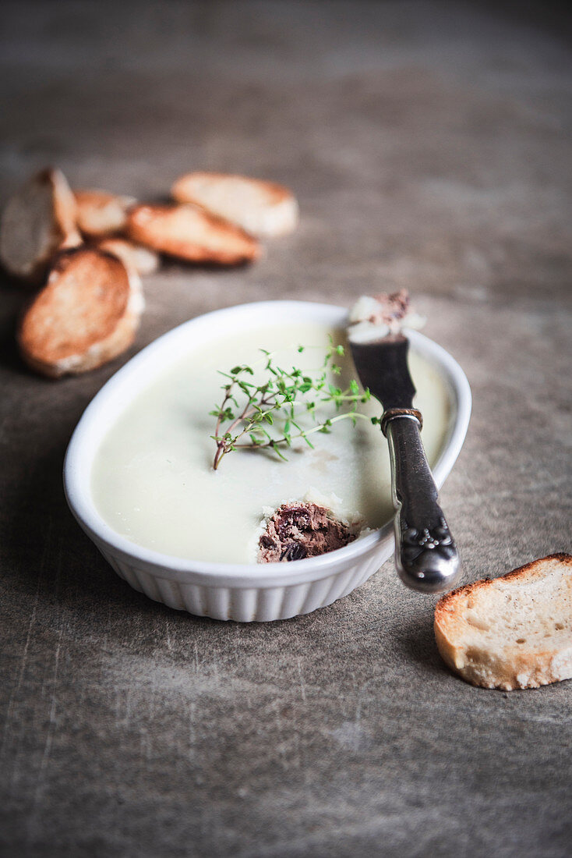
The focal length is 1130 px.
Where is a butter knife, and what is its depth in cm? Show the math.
Location: (409, 470)
Edges: (378, 339), (435, 591)
Span in pixels = √((435 - 378)² + (591 - 339)²) = 258 px
Real span ≈ 9.2 cm
Distance from the camera = focal length × real span / span in pixels = 1130 × 9.2 / 258 = 40.3 cm
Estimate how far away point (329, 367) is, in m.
0.491
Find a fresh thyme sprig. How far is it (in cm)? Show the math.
Location: (280, 405)
Edges: (216, 426), (357, 383)
Span in pixels = √((357 - 216)² + (426 - 383)²) = 147 px
Real span ≈ 5.9 cm
Distance from the camera = focal length × real span / span in pixels = 1130 × 5.9 / 147 = 45.4 cm
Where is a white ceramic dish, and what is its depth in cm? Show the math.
Location: (238, 579)
Edges: (87, 531), (468, 421)
Span in pixels = √((468 - 87)² + (531 - 421)²) = 397 px
Real span ≈ 14.4 cm
Distance from the camera = focal length × real span / span in pixels = 1130 × 14.4 / 397 = 41.0 cm
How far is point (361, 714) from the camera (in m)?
0.397
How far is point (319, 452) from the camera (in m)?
0.442
